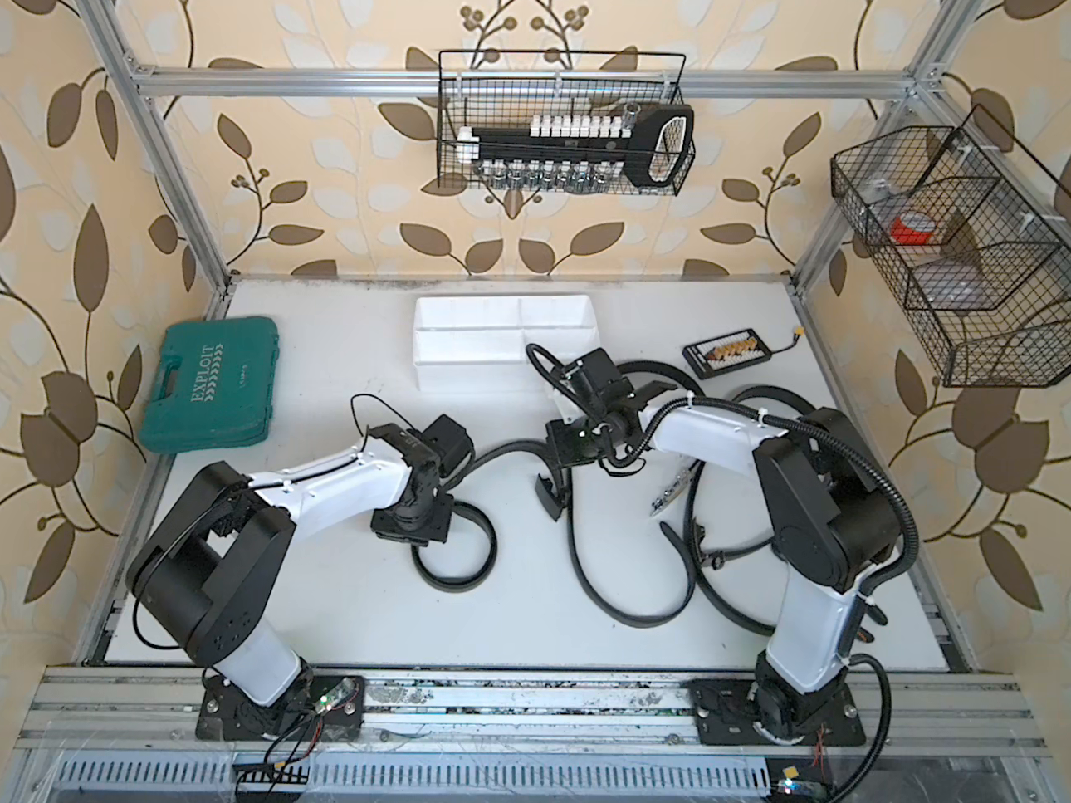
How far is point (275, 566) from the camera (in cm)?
47.0
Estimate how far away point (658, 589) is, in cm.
85.0
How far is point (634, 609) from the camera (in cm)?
82.7
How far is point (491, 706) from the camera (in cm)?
76.5
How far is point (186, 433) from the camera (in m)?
0.95
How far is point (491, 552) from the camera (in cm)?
85.3
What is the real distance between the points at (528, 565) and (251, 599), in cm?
48.9
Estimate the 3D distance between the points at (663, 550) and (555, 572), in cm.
16.4
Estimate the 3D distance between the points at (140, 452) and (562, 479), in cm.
68.8
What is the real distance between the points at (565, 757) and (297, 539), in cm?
46.9
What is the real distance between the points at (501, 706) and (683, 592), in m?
0.29
